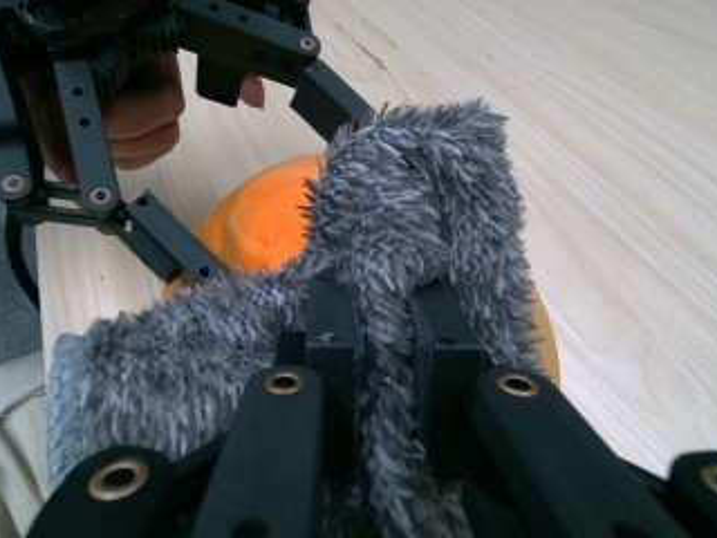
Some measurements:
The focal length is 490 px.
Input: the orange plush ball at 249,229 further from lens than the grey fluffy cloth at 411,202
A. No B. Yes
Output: B.
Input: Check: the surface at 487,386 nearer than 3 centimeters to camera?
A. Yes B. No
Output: B.
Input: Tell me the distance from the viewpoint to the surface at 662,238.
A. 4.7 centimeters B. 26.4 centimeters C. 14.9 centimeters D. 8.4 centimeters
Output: B.
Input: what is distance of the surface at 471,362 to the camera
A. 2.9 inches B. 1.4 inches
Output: A.
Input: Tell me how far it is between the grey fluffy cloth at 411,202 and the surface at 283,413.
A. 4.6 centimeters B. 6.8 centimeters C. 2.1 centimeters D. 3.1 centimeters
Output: A.
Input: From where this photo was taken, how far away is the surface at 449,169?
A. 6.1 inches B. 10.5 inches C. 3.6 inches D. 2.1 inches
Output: C.
